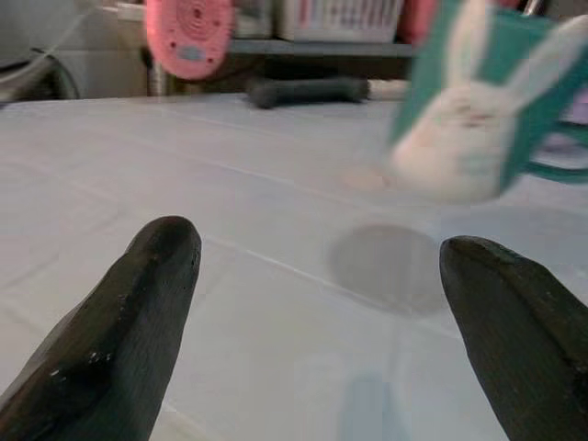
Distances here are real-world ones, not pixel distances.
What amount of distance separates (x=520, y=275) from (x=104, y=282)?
8.1 centimetres

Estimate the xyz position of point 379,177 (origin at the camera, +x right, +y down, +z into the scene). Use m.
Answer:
(0.083, -0.041, 0.367)

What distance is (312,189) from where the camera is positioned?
33.8cm

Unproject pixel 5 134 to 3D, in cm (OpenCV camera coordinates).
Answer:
(-33.2, -9.7, 42.2)

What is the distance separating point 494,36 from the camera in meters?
0.14

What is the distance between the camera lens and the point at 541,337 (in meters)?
0.06

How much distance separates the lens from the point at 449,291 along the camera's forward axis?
97 mm

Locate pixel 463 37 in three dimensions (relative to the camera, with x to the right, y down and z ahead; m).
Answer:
(0.069, -0.075, 0.151)

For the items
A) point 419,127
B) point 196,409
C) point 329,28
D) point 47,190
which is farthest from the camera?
point 329,28

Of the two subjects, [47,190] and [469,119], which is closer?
[469,119]

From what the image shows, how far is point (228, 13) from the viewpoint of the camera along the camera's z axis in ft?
1.78

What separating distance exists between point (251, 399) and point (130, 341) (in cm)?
11.6

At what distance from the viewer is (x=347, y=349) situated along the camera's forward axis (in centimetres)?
18.6

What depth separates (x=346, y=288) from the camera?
0.739 feet

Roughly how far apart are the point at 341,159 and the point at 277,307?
0.761ft

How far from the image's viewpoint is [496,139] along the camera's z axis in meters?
0.17

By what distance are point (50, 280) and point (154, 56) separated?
1.287 feet

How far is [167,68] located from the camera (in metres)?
0.52

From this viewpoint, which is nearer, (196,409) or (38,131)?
(196,409)

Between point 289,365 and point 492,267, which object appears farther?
point 289,365

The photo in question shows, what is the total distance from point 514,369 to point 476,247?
1.16 inches

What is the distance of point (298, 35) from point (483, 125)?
0.53 meters

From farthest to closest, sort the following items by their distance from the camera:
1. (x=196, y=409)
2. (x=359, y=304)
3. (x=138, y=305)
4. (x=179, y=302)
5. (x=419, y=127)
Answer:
(x=359, y=304) > (x=419, y=127) > (x=196, y=409) > (x=179, y=302) > (x=138, y=305)
